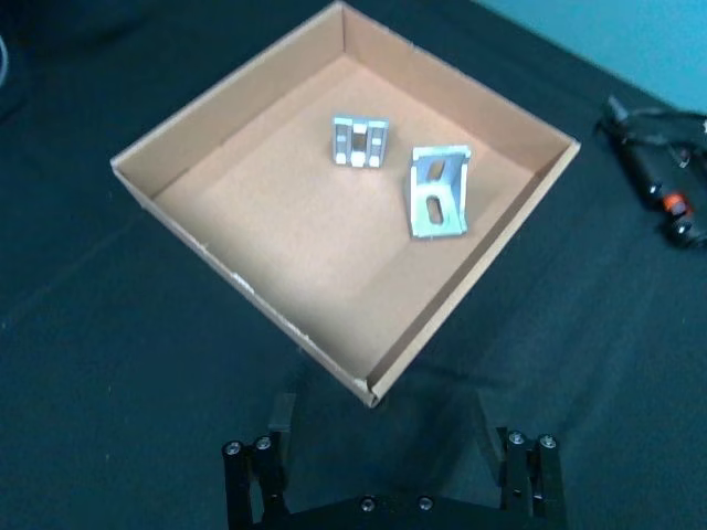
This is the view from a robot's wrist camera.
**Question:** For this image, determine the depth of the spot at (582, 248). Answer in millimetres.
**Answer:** 283 millimetres

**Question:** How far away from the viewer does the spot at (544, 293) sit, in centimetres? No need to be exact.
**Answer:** 27 centimetres

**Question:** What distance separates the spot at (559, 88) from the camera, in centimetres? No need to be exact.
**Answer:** 34 centimetres

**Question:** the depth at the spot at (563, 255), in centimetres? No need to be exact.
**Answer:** 28 centimetres

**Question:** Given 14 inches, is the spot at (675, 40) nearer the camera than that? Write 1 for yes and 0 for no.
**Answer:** 0

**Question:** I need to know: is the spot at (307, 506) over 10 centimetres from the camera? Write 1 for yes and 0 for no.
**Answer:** 1

